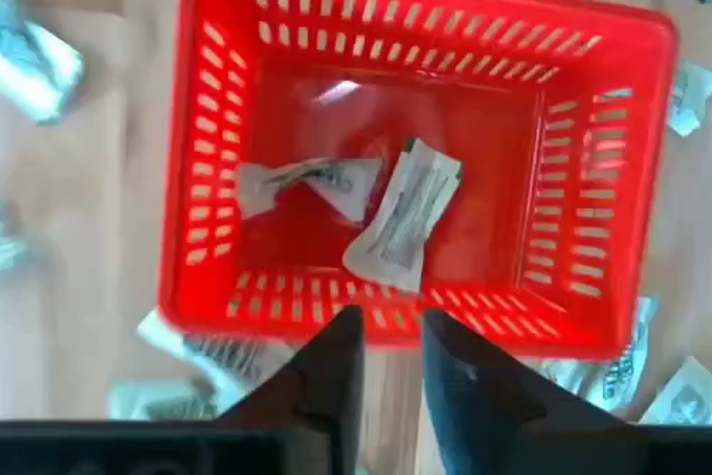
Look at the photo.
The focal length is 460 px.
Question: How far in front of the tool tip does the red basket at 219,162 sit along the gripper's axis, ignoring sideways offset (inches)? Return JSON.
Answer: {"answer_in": 2}

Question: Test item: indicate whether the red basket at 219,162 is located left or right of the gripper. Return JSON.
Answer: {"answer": "left"}

